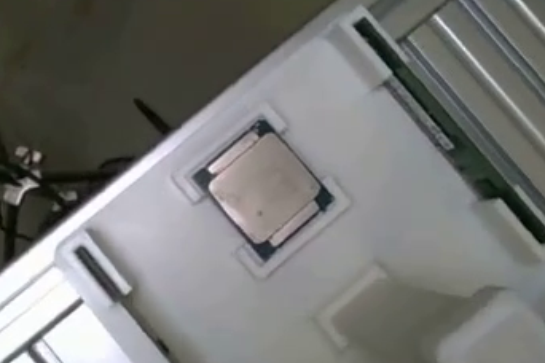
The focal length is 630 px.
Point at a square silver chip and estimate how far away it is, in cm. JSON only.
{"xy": [265, 188], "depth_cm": 29.3}
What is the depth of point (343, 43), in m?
0.302
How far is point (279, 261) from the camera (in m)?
0.294
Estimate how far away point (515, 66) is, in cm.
32.3
